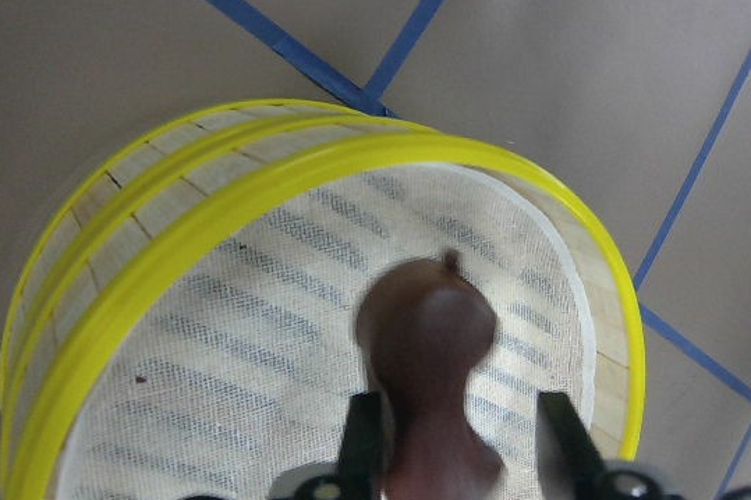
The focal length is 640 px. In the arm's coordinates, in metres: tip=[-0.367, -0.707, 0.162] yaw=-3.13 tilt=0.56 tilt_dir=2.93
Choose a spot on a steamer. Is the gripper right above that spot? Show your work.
Steamer: at (308, 162)
Where the gripper would land: (456, 429)
Offset right in the picture ≈ -0.019 m
Offset up in the picture ≈ 0.063 m
Picture right, in the arm's axes = (cos(yaw), sin(yaw)) = (cos(-3.13), sin(-3.13)) = (-1.000, -0.012)
Picture up, in the arm's axes = (-sin(yaw), cos(yaw)) = (0.012, -1.000)
Move = offset right × picture right + offset up × picture up = -0.019 × (-1.000, -0.012) + 0.063 × (0.012, -1.000) = (0.020, -0.063) m
Goal = tip + move = (-0.367, -0.707) + (0.020, -0.063) = (-0.347, -0.770) m
Length of the move = √(0.020² + (-0.063)²) = 0.066 m
Lined up (within 0.02 m)? 0.066 ≥ 0.02, so no
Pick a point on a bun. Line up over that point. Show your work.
Bun: at (425, 364)
Where the gripper would land: (456, 429)
Offset right in the picture ≈ -0.007 m
Offset up in the picture ≈ 0.018 m
Picture right, in the arm's axes = (cos(yaw), sin(yaw)) = (cos(-3.13), sin(-3.13)) = (-1.000, -0.012)
Picture up, in the arm's axes = (-sin(yaw), cos(yaw)) = (0.012, -1.000)
Move = offset right × picture right + offset up × picture up = -0.007 × (-1.000, -0.012) + 0.018 × (0.012, -1.000) = (0.007, -0.018) m
Goal = tip + move = (-0.367, -0.707) + (0.007, -0.018) = (-0.360, -0.725) m
Length of the move = √(0.007² + (-0.018)²) = 0.019 m
Lined up before the move (within 0.02 m)? 0.019 < 0.02, so yes
